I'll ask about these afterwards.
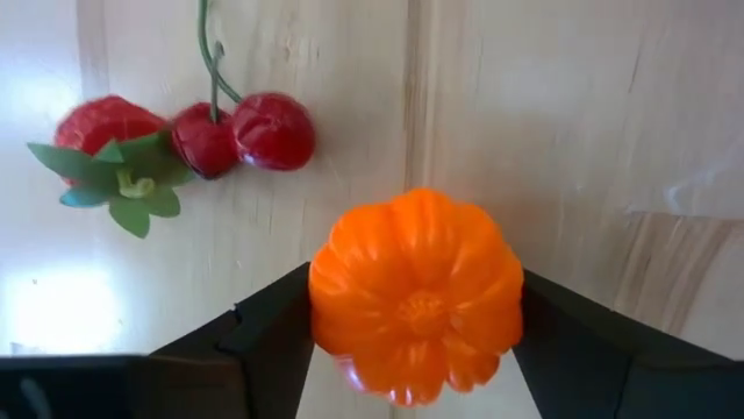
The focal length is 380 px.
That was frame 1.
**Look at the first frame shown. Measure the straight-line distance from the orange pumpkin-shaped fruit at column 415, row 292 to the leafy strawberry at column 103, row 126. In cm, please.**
9.6

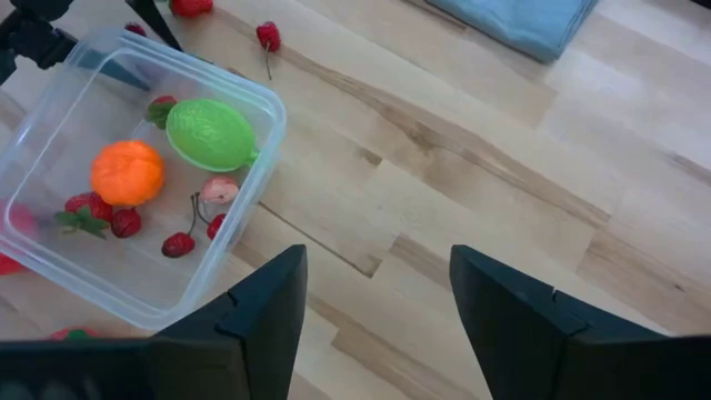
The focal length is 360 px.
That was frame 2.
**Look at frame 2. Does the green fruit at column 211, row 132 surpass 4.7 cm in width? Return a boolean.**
True

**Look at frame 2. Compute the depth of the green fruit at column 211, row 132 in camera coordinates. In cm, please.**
25.8

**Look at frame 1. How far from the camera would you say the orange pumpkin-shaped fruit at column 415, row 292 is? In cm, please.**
8.6

